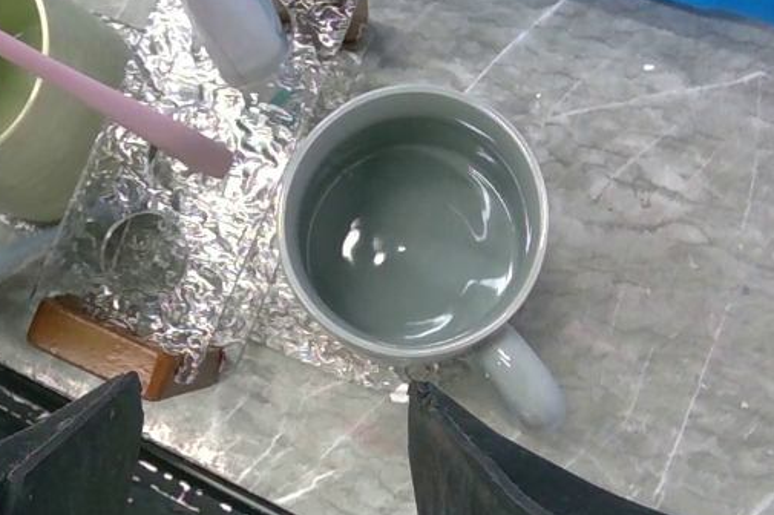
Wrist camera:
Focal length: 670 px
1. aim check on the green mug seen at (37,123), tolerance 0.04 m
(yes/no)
No
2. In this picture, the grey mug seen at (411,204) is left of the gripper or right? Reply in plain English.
Should be right.
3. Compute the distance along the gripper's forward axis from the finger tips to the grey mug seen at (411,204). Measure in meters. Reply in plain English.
About 0.144 m, forward only.
